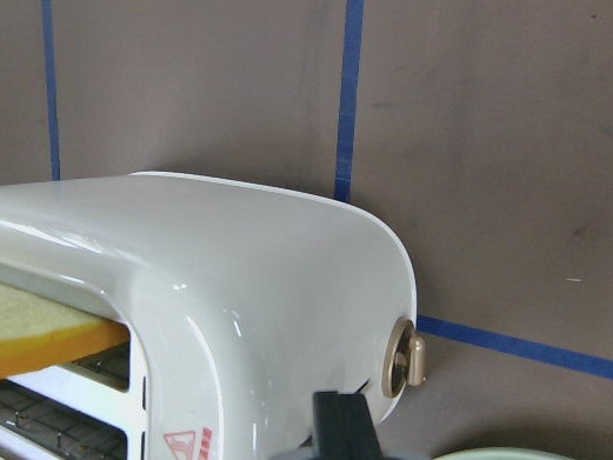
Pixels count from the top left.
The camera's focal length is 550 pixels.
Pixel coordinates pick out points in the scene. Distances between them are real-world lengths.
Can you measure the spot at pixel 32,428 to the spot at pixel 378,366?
15.7 centimeters
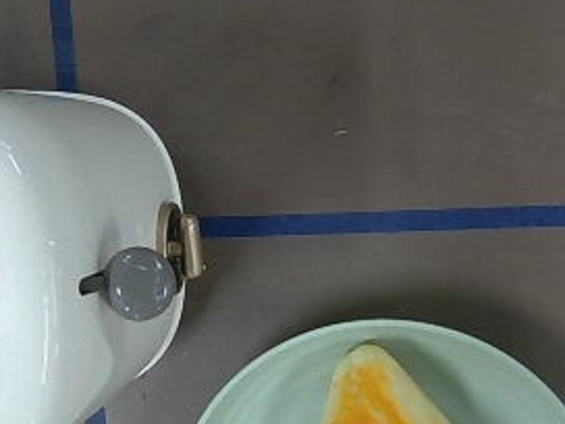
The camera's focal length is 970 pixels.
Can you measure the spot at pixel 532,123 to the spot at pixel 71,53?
21.3 centimeters
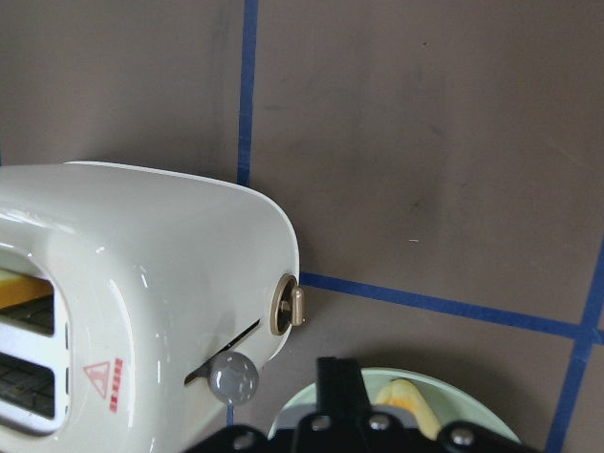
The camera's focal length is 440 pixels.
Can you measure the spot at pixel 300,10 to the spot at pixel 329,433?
25.8 centimeters
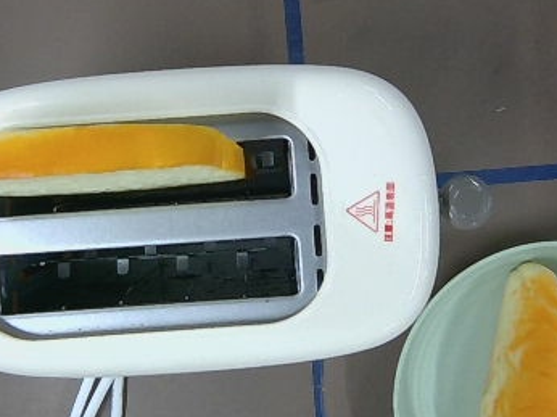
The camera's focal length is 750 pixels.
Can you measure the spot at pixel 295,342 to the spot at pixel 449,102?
22.1 centimeters
